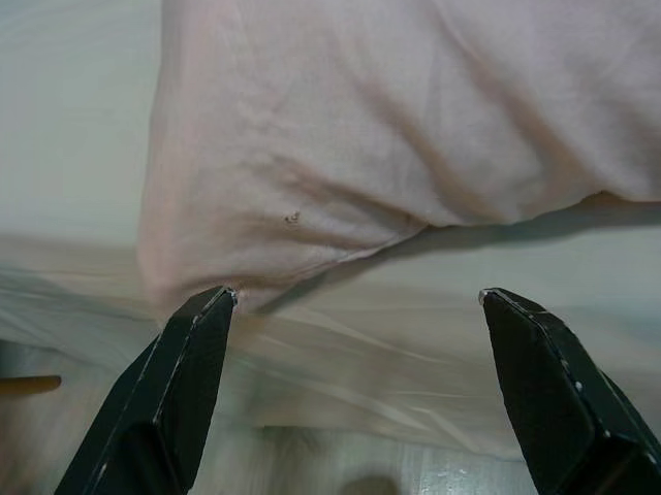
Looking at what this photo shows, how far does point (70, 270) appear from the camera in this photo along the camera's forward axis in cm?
25.2

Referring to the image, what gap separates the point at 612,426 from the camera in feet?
0.215

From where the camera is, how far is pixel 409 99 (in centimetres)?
12.4

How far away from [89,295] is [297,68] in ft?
0.703

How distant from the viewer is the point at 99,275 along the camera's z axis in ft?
0.806

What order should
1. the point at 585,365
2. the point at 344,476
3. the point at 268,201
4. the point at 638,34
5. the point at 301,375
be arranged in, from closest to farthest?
the point at 585,365 → the point at 638,34 → the point at 268,201 → the point at 301,375 → the point at 344,476

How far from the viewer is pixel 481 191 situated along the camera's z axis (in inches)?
5.71

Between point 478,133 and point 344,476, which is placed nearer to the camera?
point 478,133

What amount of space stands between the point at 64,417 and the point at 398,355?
65.8 centimetres

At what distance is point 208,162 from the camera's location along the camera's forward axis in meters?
0.140

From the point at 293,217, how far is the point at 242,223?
0.062ft

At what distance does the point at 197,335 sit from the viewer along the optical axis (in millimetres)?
85

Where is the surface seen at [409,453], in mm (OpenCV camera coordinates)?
(100, 268, 547)

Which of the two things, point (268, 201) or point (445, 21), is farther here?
point (268, 201)

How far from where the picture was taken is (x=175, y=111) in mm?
142

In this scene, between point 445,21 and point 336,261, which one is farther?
point 336,261

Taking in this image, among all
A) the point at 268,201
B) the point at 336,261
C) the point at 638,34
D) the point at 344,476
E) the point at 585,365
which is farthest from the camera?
the point at 344,476

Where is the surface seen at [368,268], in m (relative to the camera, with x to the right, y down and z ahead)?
(0.017, 0.010, 0.207)

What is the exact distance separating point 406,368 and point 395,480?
14.01 inches

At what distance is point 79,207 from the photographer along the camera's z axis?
25.0 cm

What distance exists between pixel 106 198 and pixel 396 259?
0.171m

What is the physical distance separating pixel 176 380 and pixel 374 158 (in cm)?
9.2

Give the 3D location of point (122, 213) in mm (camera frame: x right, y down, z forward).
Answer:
(-119, -19, 239)
